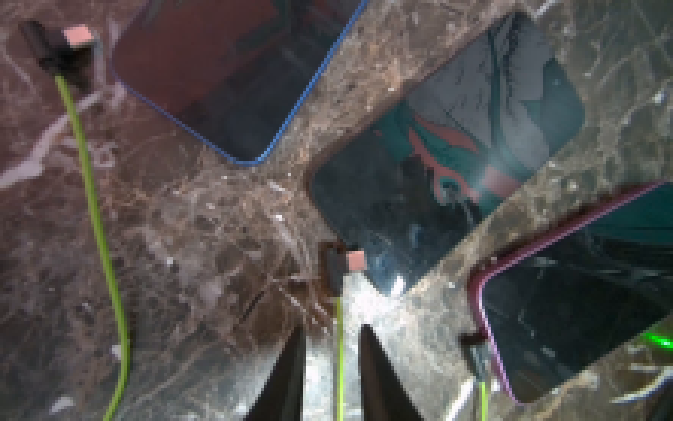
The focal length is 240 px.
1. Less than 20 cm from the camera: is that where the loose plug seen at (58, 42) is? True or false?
True.
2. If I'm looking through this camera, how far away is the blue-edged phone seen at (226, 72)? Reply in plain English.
From the viewpoint of this photo, the blue-edged phone seen at (226, 72) is 10.2 cm away.
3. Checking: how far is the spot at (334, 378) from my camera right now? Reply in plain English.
The estimated depth of the spot at (334, 378) from the camera is 11.4 cm.
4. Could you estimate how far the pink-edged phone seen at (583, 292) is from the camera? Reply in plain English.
Seen from the camera, the pink-edged phone seen at (583, 292) lies at a depth of 13.1 cm.
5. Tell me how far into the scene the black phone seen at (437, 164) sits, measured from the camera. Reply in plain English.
The distance between the lens and the black phone seen at (437, 164) is 11.8 cm.
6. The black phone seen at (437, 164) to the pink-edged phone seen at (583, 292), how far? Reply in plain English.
The distance separating the black phone seen at (437, 164) and the pink-edged phone seen at (583, 292) is roughly 11.0 cm.
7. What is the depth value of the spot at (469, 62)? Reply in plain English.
The z-distance from the camera to the spot at (469, 62) is 12.2 cm.
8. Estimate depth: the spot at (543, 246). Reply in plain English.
The spot at (543, 246) is at a depth of 12.8 cm.
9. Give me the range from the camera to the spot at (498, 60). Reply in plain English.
Seen from the camera, the spot at (498, 60) lies at a depth of 12.5 cm.
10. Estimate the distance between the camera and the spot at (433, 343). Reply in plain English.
In this image, the depth of the spot at (433, 343) is roughly 12.4 cm.
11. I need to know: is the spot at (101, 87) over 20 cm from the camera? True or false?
False.
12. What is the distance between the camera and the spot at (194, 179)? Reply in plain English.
Along the camera's viewing axis, the spot at (194, 179) is 10.5 cm out.
